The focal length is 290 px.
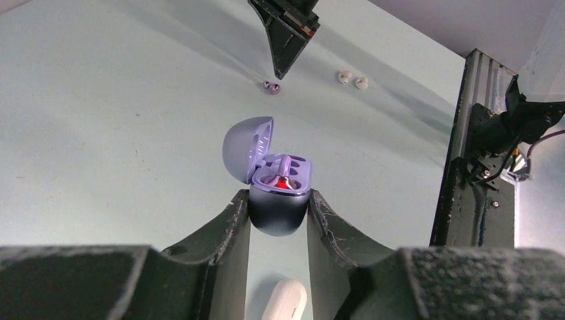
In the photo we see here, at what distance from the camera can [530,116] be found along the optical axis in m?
0.440

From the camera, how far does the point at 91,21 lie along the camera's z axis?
441 mm

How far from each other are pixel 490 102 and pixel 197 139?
637 millimetres

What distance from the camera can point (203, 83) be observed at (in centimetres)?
44.7

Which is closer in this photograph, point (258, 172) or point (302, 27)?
point (258, 172)

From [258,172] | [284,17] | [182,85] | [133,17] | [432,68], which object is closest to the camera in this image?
[258,172]

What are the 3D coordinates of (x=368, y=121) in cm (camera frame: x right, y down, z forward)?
(14.7, -6.8, 50.6)

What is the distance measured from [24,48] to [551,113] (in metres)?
0.761

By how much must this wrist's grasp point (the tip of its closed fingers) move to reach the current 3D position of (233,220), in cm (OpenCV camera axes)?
(-1.6, 0.1, -5.1)

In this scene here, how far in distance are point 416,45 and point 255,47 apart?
0.393 meters

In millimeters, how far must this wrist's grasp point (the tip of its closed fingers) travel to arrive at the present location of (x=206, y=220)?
230

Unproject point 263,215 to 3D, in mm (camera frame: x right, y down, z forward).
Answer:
(-8, 20, 105)

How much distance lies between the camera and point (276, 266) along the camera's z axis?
0.104 meters

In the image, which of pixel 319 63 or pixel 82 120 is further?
pixel 319 63

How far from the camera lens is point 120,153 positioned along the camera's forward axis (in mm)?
361

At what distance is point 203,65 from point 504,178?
0.577 metres

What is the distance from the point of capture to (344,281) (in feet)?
0.102

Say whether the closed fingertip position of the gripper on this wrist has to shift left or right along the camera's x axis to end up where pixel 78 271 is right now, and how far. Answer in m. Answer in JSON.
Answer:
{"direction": "left", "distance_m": 0.021}

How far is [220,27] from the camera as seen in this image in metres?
0.514

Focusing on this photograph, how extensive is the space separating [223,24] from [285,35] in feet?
0.554

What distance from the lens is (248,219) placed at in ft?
0.378

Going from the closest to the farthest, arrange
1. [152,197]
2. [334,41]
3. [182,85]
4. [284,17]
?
[152,197]
[284,17]
[182,85]
[334,41]

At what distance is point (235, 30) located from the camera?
0.521 m

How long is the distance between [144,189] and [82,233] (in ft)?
0.253

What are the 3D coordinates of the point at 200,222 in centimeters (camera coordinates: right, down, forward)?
(-10.2, 7.5, 34.9)

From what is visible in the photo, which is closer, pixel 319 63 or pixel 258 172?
pixel 258 172

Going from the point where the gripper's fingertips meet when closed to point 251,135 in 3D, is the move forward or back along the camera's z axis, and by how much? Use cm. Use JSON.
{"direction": "back", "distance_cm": 2.5}
